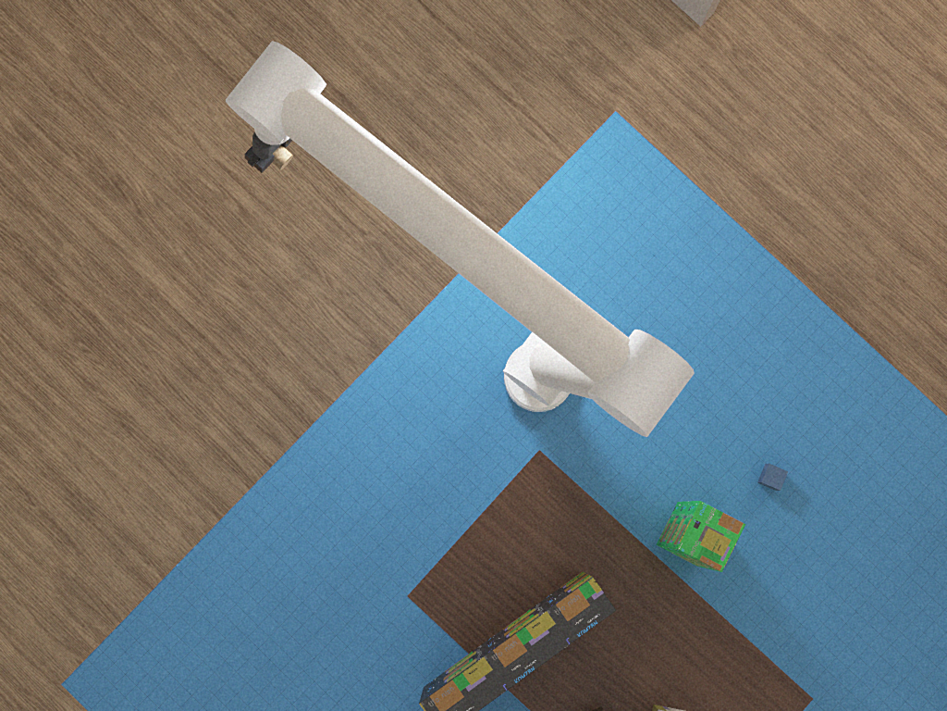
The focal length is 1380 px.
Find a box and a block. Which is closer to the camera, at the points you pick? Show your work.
Box: at (701, 534), depth ≈ 184.2 cm
Block: at (772, 477), depth ≈ 202.7 cm
Depths: 184.2 < 202.7
Closer: box
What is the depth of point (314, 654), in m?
2.028
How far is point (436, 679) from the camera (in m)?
1.982
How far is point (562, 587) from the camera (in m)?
2.012
